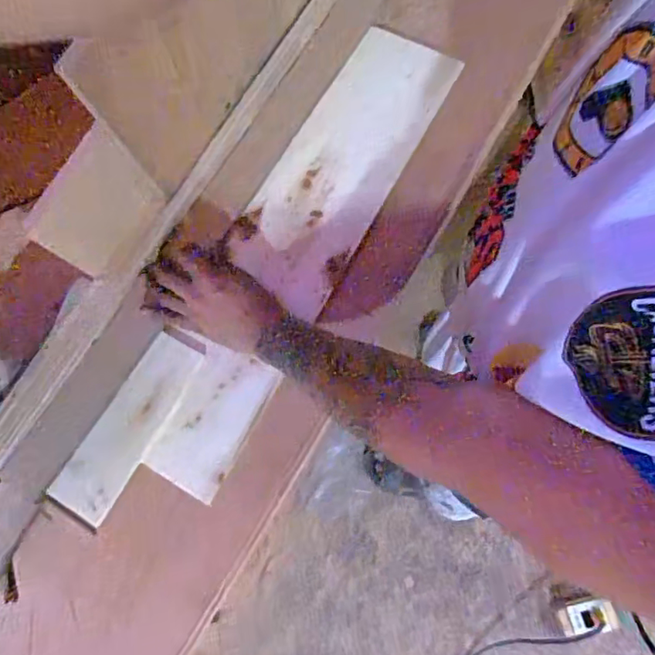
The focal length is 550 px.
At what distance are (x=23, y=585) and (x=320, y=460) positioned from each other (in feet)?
1.122

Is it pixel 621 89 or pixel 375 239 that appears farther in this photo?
pixel 375 239

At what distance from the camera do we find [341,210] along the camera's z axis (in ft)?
2.100

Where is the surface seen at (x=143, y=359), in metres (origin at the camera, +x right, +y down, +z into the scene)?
(-0.202, 0.035, 0.600)

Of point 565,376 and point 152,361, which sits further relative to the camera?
point 152,361

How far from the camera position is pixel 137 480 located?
0.584m

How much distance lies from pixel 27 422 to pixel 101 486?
10.9 cm

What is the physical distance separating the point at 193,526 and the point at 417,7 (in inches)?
25.58

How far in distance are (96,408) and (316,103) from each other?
0.450 metres

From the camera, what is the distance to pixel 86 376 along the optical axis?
599mm

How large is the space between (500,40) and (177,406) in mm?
577

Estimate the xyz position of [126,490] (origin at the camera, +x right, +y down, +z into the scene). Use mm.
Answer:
(-214, 174, 581)

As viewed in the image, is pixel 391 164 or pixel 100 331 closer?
pixel 100 331

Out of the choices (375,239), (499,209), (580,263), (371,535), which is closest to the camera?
(580,263)

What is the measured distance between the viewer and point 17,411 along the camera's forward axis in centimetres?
59.7

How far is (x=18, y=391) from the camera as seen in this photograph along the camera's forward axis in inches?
23.66

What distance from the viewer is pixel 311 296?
613mm

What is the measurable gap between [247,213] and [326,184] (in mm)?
99

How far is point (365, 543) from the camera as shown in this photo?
55.8 centimetres

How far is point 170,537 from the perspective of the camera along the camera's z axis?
0.561m

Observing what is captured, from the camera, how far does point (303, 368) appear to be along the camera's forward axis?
0.506 metres

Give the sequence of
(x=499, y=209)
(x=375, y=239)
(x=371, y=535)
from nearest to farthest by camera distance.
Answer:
(x=499, y=209) < (x=371, y=535) < (x=375, y=239)

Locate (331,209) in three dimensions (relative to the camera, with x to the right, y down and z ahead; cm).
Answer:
(0.5, -13.8, 64.0)
